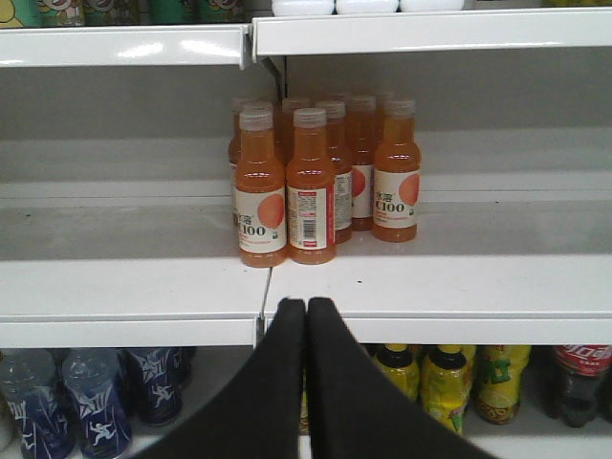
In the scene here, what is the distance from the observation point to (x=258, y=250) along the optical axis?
1.984 feet

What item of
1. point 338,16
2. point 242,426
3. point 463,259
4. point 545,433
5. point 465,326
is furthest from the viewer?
point 545,433

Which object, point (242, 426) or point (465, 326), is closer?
point (242, 426)

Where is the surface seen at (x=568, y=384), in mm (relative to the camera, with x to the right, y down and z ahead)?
(390, 249, 699)

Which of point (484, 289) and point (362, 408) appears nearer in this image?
point (362, 408)

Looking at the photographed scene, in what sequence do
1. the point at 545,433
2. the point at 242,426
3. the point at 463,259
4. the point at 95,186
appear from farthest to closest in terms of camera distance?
the point at 95,186 → the point at 545,433 → the point at 463,259 → the point at 242,426

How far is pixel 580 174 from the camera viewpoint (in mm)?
790

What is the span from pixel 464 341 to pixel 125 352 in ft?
1.566

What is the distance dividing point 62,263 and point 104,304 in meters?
0.141

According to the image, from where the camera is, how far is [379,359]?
2.075ft

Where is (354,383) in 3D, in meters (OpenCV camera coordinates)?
(0.008, 0.028, 0.078)

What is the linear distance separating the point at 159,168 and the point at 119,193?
8.7 cm

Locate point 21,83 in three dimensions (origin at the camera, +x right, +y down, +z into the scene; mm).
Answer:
(-454, -213, 771)

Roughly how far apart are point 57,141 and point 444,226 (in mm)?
649

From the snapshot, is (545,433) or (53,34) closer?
(53,34)

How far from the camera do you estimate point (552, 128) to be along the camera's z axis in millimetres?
768

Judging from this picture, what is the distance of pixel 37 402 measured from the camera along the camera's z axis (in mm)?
644

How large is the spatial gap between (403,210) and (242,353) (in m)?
0.451

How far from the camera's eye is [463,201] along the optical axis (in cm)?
81.2

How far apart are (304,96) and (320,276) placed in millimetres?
330

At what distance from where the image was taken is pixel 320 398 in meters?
0.080

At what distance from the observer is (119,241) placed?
70.3 centimetres

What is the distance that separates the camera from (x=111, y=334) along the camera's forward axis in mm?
520
